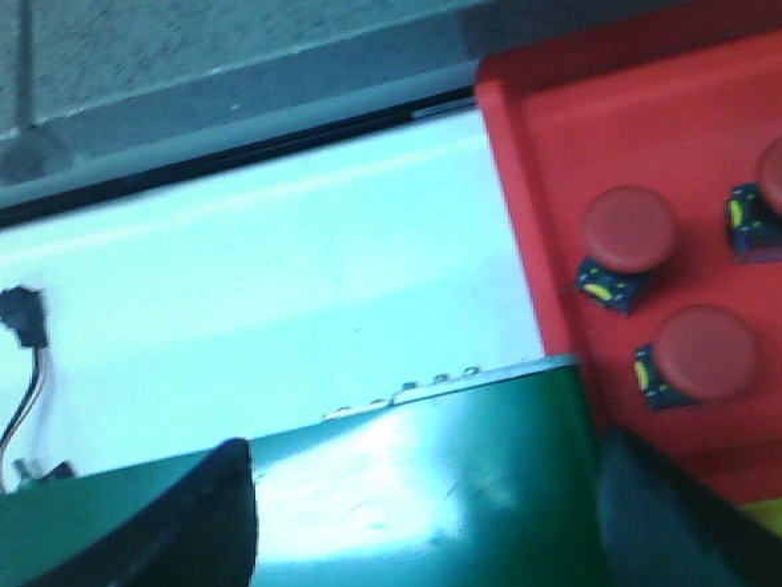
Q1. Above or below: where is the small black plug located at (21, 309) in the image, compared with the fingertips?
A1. Above

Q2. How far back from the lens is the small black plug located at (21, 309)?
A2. Around 39.0 centimeters

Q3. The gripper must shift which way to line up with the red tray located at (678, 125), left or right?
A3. Right

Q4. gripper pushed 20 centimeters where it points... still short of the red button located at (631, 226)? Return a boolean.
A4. False

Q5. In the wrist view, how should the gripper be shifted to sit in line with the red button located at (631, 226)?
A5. 8.1 centimeters right / 0.6 centimeters up

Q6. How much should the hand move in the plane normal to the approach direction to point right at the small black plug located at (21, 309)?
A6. 24.1 centimeters left / 6.9 centimeters down

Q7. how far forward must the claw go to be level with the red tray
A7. Around 26.9 centimeters

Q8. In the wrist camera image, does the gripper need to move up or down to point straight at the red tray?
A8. Up

